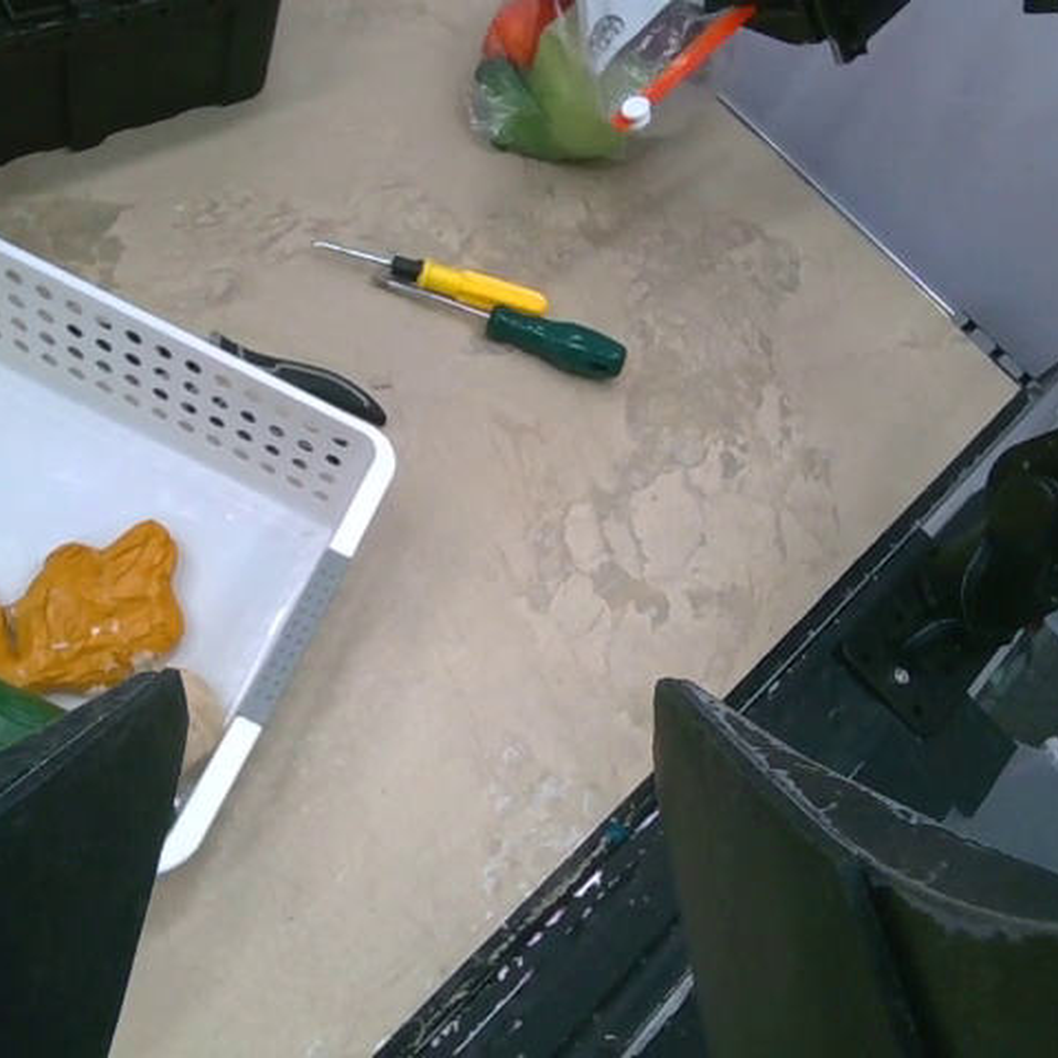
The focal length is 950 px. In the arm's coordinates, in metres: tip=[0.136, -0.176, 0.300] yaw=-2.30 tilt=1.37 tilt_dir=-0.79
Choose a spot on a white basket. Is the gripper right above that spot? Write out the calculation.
White basket: pixel (71, 424)
Where the gripper would land: (257, 931)
Error right in the image ≈ -0.116 m
Error up in the image ≈ 0.229 m
Image right, in the arm's axes = (cos(yaw), sin(yaw)) = (cos(-2.30), sin(-2.30)) = (-0.666, -0.746)
Image up, in the arm's axes = (-sin(yaw), cos(yaw)) = (0.746, -0.666)
Move = error right × image right + error up × image up = -0.116 × (-0.666, -0.746) + 0.229 × (0.746, -0.666) = (0.248, -0.066) m
Goal = tip + move = (0.136, -0.176) + (0.248, -0.066) = (0.384, -0.242) m
Distance to move = √(0.248² + (-0.066)²) = 0.257 m
Lined up (within 0.02 m)? 0.257 ≥ 0.02, so no
